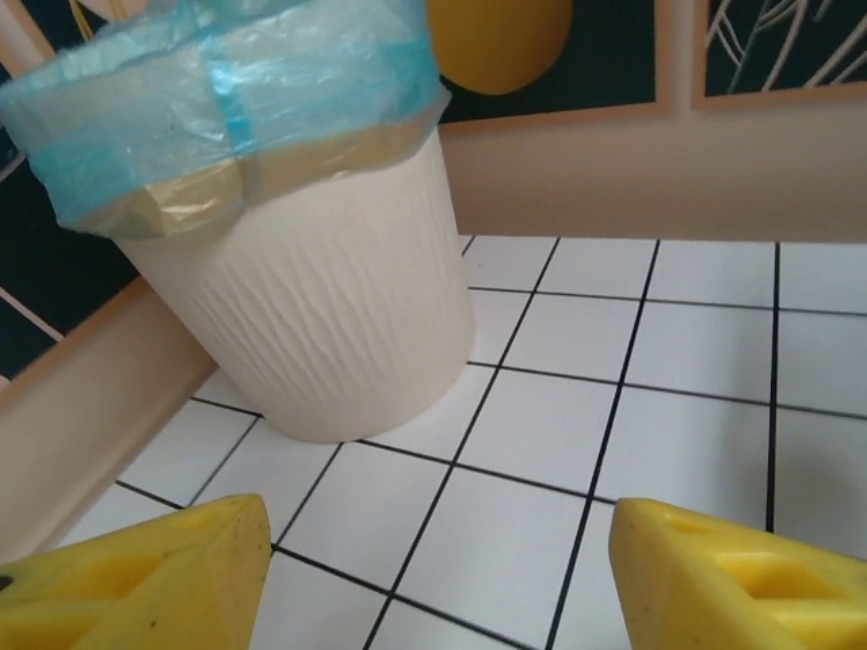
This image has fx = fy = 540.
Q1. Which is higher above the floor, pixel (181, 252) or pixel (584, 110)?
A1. Pixel (181, 252) is higher.

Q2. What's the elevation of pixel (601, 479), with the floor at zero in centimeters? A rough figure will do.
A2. Its height is 0 centimetres.

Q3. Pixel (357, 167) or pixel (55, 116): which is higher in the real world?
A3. Pixel (55, 116) is higher.

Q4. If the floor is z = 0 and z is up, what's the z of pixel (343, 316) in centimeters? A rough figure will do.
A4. Its height is 13 centimetres.

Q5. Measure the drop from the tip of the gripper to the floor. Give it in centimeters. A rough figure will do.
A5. I'd estimate 24 centimetres.

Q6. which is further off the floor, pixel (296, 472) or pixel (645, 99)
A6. It's pixel (645, 99).

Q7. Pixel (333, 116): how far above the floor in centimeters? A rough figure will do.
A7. It's 25 centimetres up.

